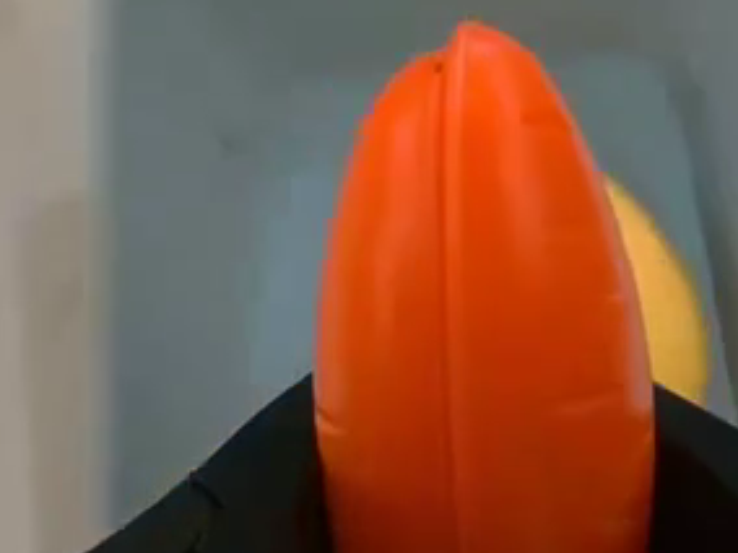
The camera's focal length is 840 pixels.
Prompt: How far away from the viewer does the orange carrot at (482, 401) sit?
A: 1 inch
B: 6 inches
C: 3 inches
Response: C

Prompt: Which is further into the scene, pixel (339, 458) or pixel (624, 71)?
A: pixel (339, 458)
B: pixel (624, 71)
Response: B

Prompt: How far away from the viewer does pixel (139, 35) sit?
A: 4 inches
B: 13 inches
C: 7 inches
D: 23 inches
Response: C

